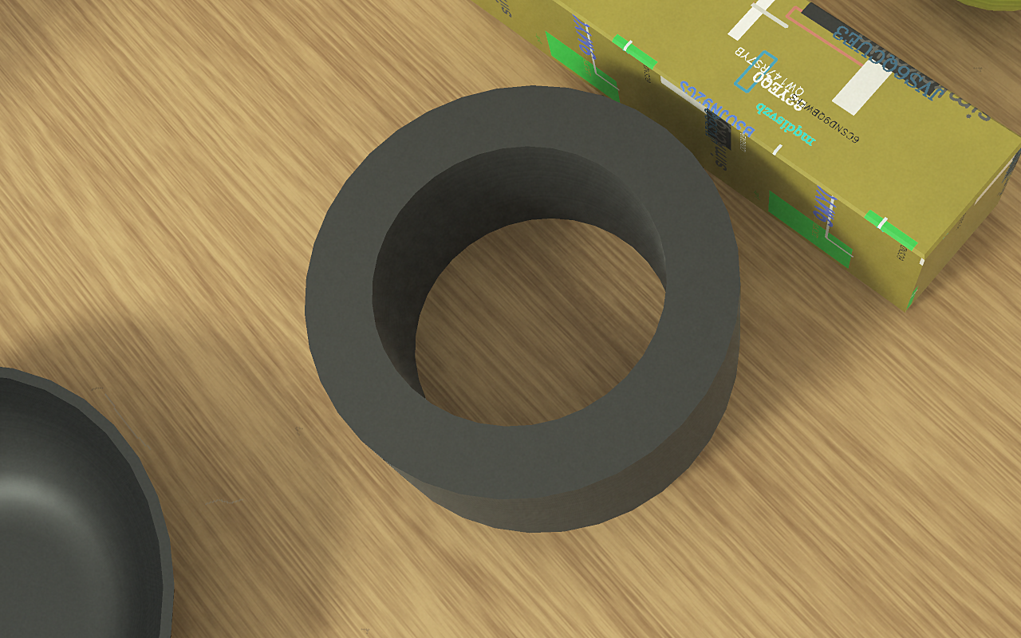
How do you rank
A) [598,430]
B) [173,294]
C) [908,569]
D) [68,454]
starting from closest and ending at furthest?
1. [598,430]
2. [908,569]
3. [68,454]
4. [173,294]

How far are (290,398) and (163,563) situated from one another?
67mm

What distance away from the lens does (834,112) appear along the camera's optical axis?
1.101 feet

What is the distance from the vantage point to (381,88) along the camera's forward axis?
40.9cm

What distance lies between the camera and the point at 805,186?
0.34 metres

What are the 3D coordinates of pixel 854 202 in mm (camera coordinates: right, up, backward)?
(87, 29, -326)

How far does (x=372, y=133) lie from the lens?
1.325ft

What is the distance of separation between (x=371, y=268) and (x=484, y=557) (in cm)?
8.6

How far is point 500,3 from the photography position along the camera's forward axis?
1.296 feet

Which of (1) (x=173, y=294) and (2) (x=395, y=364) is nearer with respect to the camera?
(2) (x=395, y=364)

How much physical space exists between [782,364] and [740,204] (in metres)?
0.05

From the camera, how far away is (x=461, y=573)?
35.4cm

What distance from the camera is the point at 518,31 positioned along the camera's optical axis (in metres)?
0.40

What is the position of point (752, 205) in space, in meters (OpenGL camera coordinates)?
(0.071, 0.033, -0.375)

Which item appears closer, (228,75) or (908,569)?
(908,569)

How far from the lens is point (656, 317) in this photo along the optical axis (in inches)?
14.52

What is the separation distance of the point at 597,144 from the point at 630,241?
0.149 feet

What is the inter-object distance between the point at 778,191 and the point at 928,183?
0.04m

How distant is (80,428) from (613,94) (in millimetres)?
182

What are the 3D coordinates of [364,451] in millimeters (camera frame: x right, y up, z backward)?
(-42, -38, -370)

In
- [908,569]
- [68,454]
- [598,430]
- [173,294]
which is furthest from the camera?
[173,294]

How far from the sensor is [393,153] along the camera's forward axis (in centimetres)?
34.5
